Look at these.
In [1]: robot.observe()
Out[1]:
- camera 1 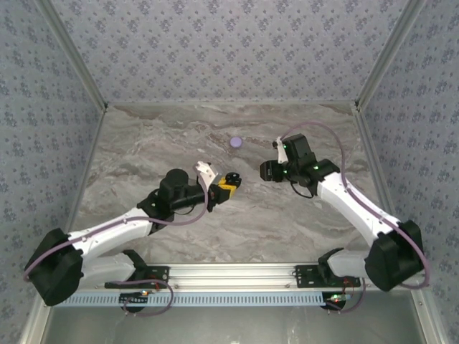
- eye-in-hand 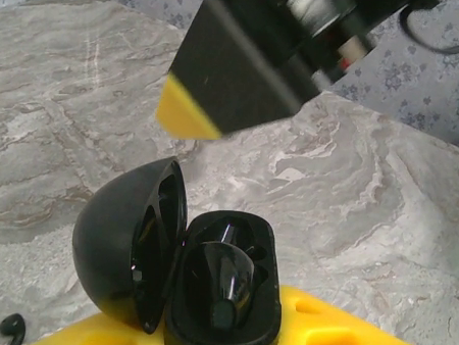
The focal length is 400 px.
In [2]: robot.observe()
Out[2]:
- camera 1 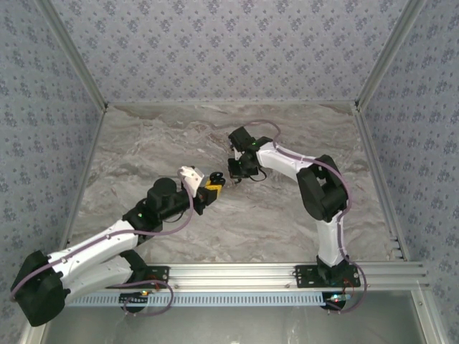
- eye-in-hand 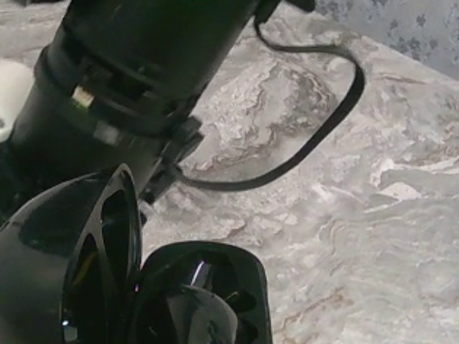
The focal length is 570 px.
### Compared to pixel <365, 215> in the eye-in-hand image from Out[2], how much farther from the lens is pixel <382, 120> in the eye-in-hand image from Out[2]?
11 cm.

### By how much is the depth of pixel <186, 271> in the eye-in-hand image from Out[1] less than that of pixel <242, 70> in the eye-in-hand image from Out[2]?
48 cm.

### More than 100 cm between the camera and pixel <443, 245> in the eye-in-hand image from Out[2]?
Nope.

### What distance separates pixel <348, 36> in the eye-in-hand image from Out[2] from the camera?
67 cm.

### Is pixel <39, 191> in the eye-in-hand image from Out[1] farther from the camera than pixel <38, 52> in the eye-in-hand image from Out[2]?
Nope.

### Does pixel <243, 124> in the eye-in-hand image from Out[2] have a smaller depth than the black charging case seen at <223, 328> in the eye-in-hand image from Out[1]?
Nope.

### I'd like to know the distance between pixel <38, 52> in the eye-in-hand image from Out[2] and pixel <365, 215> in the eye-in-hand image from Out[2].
32 cm.

